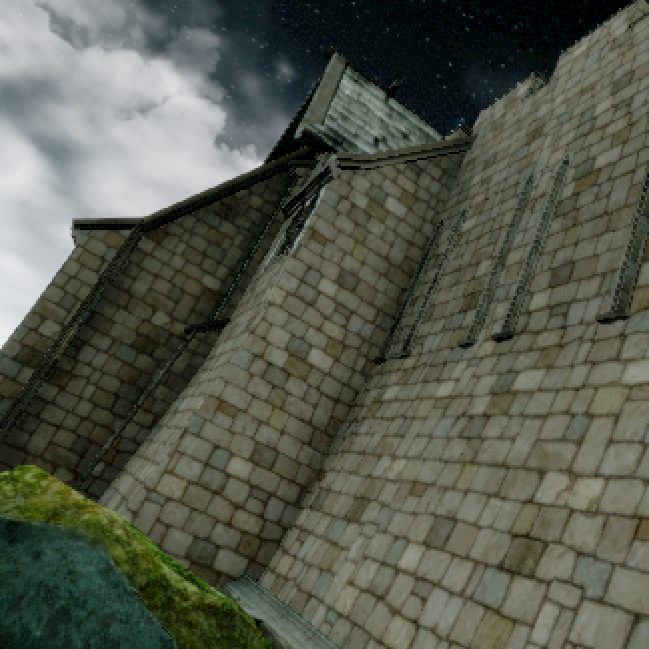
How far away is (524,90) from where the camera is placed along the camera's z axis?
13.8m

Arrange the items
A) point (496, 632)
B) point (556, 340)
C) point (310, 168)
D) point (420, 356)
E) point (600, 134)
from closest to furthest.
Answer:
point (496, 632) → point (556, 340) → point (600, 134) → point (420, 356) → point (310, 168)

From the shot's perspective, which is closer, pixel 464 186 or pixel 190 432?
pixel 190 432

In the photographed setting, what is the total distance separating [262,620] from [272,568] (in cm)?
166

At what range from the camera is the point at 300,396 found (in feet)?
42.4

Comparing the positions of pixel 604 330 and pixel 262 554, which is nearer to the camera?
pixel 604 330

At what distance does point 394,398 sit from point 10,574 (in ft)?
19.9

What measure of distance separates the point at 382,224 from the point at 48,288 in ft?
24.5

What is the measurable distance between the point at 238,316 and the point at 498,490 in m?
9.03

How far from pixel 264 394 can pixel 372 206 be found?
4676mm

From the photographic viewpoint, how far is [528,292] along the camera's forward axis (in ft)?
30.8

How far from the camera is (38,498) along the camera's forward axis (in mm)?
7859

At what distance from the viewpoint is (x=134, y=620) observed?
23.8 feet

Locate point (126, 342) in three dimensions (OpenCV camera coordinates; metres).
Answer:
(-4.49, 0.31, 15.95)

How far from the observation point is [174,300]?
16.4 m

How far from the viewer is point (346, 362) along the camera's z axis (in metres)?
13.4

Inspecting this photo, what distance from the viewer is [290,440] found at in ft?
41.3

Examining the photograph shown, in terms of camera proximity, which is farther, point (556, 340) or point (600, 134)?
point (600, 134)

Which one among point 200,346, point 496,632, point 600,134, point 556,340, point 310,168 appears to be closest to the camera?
point 496,632

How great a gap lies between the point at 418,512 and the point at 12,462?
10.1 metres

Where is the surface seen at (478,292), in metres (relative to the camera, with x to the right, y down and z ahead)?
(2.70, -0.58, 10.90)

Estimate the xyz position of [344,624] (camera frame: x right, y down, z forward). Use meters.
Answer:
(0.30, 3.51, 8.12)

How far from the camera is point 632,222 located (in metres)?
7.83
